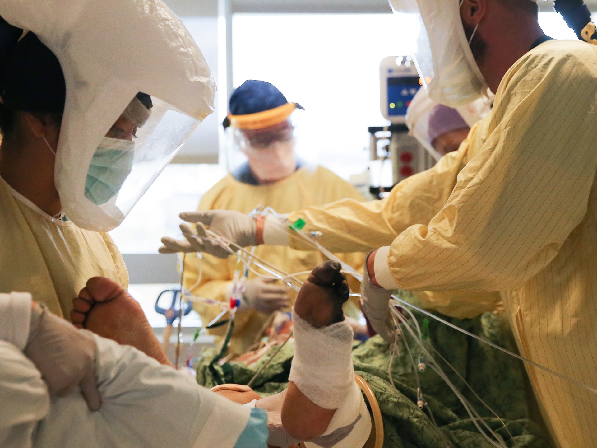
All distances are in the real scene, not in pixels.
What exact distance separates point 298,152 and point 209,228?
1.09 metres

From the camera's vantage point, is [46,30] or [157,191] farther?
[157,191]

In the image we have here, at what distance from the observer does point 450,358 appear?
1.57 meters

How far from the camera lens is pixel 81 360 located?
808 mm

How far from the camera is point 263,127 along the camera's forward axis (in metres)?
2.68

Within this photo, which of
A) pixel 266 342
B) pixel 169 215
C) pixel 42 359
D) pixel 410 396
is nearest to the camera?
pixel 42 359

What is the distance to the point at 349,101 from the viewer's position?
146 inches

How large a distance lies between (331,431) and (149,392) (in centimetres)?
36

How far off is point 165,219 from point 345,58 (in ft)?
4.95

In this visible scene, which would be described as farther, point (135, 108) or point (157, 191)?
point (157, 191)

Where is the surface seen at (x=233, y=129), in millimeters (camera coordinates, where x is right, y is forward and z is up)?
(-296, 2733, 432)

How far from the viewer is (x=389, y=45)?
3851 millimetres

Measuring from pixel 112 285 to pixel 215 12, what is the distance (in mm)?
2706

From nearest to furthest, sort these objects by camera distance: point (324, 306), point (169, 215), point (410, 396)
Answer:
point (324, 306) → point (410, 396) → point (169, 215)

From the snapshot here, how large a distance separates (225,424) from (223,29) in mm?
3235

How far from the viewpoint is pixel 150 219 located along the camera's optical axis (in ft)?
12.0

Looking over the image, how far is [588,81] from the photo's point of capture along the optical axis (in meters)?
1.15

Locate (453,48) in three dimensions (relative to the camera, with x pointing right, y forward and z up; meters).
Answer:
(0.40, 1.53, 0.46)

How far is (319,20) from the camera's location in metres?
3.87

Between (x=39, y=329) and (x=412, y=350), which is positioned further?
(x=412, y=350)

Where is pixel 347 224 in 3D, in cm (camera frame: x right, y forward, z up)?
(15, 182, 0)

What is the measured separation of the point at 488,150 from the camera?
1.16m

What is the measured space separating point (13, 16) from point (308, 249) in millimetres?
1072
